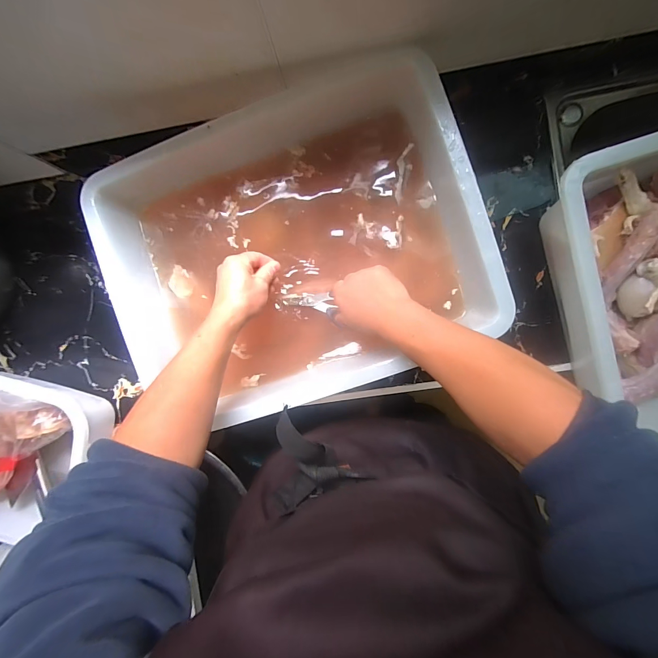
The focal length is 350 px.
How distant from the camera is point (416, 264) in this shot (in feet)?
1.74

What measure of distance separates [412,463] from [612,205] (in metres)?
0.46

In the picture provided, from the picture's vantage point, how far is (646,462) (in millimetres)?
219

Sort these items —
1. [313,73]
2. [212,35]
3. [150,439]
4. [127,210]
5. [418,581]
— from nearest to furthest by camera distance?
[418,581] < [150,439] < [212,35] < [313,73] < [127,210]

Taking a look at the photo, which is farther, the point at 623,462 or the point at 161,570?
the point at 161,570

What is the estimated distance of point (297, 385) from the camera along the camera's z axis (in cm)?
49.9

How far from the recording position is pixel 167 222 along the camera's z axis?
1.772ft

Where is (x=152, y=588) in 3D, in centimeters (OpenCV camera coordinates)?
(-12.4, 18.2, 24.6)

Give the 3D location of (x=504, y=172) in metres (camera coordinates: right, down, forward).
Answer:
(0.284, -0.254, 0.571)

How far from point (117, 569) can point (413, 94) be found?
59.1 cm

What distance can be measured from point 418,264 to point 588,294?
214 millimetres

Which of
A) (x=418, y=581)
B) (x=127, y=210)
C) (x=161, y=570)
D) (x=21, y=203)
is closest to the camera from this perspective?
(x=418, y=581)

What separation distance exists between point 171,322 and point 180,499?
12.09 inches

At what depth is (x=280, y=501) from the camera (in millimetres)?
389

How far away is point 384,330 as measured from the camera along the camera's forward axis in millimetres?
416

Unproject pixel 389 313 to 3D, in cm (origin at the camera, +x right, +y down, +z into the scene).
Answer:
(7.1, -1.8, 41.7)

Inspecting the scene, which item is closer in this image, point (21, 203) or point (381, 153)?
point (381, 153)

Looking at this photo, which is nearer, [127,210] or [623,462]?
[623,462]

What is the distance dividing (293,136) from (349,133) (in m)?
0.08

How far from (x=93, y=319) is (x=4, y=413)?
191 millimetres

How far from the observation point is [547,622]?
0.19 metres

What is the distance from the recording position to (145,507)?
27.5 cm

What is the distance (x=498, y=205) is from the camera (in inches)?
22.61
